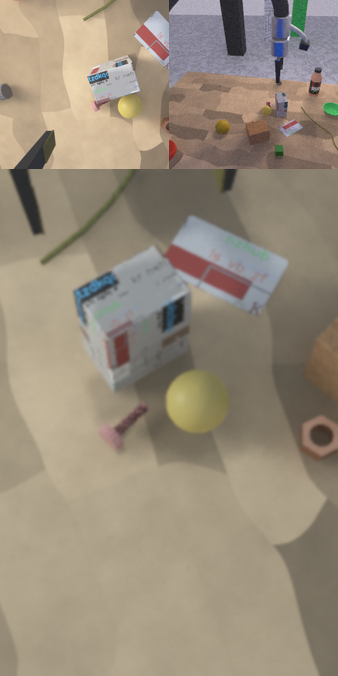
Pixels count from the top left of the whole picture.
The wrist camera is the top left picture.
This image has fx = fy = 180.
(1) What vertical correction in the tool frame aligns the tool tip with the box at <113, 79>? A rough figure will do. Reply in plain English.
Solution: Move 17 mm up.
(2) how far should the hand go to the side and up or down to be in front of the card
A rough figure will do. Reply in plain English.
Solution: Move 84 mm to the right and 66 mm up.
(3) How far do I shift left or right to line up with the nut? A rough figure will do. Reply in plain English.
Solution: Maybe 103 mm to the right.
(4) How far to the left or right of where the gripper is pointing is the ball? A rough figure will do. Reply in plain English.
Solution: Probably 30 mm to the right.
